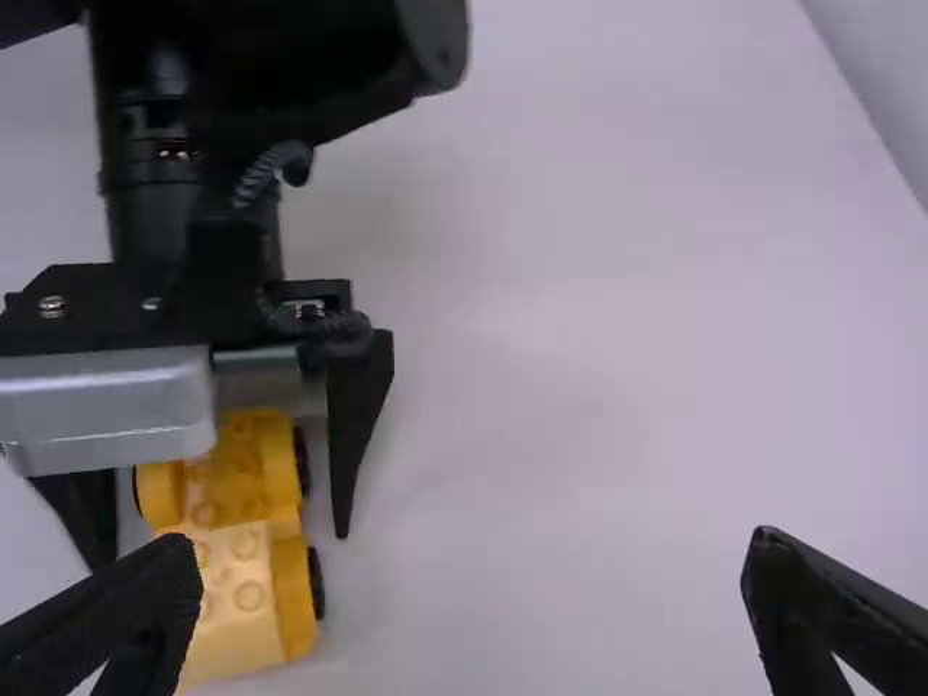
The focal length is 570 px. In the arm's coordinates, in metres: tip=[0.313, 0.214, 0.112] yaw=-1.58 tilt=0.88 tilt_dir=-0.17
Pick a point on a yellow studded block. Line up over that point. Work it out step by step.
Yellow studded block: pixel (234, 499)
Spot straight below the gripper: (401, 584)
Error right in the picture: about -0.063 m
Error up in the picture: about 0.026 m
Picture right, in the arm's axes = (cos(yaw), sin(yaw)) = (cos(-1.58), sin(-1.58)) = (-0.009, -1.000)
Picture up, in the arm's axes = (-sin(yaw), cos(yaw)) = (1.000, -0.009)
Move = error right * picture right + error up * picture up = -0.063 * (-0.009, -1.000) + 0.026 * (1.000, -0.009) = (0.027, 0.063) m
Target = tip + move = (0.313, 0.214) + (0.027, 0.063) = (0.340, 0.277) m
Distance to move = sqrt(0.027^2 + 0.063^2) = 0.069 m
Lined up already (within 0.02 m)? 0.069 >= 0.02, so no
